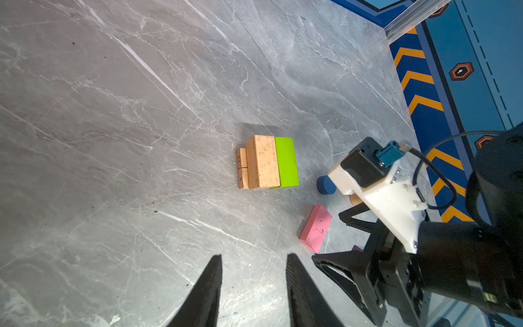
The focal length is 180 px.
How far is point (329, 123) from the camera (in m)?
0.361
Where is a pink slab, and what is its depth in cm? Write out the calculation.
Location: (320, 218)
Edge pixels: (307, 248), (326, 209)
Size in the image = √((326 - 307)² + (248 - 209)²) = 43 px
Physical size ≈ 6.3 cm
Depth = focal length · physical size / size in the image = 180 · 6.3 / 43 = 26.4 cm
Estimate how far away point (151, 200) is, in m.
0.197
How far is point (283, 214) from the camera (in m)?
0.269
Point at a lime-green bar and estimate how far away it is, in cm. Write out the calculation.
Location: (286, 153)
Edge pixels: (284, 137), (289, 186)
Size in the image = √((289 - 284)² + (186 - 137)²) = 49 px
Physical size ≈ 6.1 cm
Depth = focal length · physical size / size in the image = 180 · 6.1 / 49 = 22.4 cm
